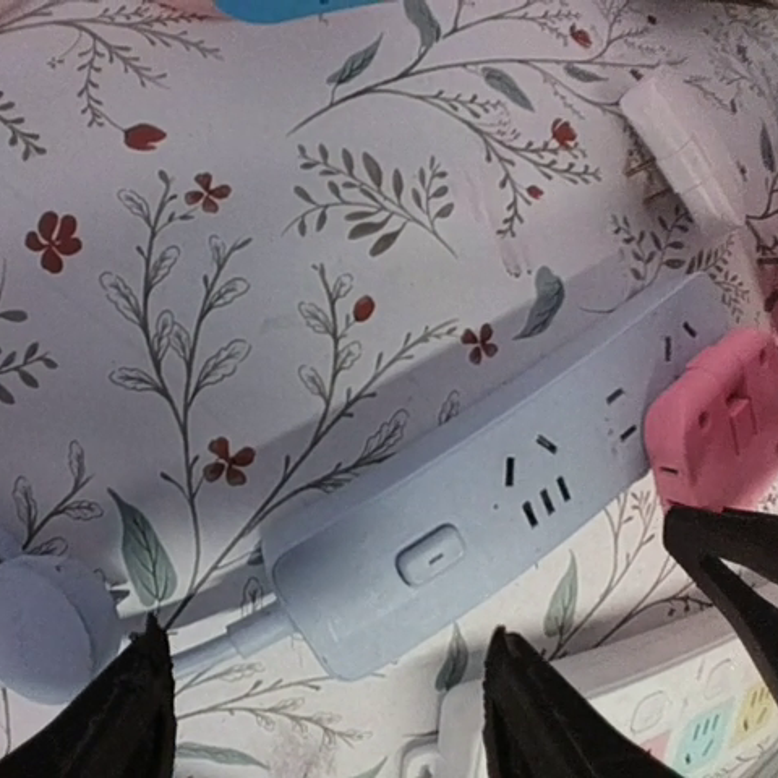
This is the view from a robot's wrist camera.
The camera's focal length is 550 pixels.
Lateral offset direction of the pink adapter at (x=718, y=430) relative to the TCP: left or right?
right
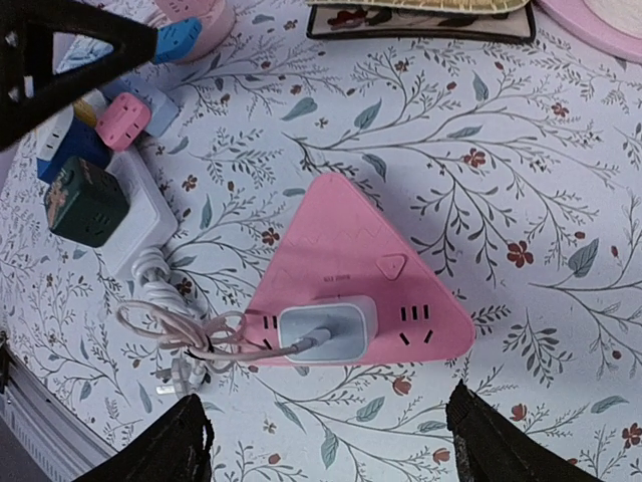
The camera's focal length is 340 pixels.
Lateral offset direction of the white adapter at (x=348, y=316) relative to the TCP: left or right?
right
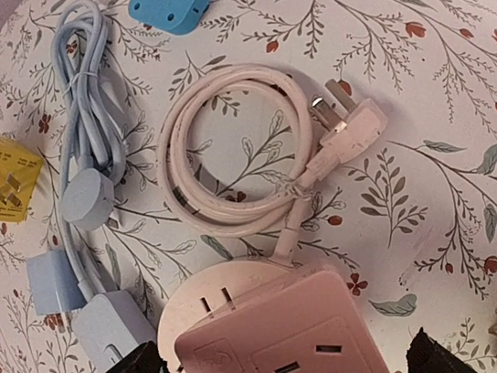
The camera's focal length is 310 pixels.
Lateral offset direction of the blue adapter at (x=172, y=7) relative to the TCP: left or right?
left
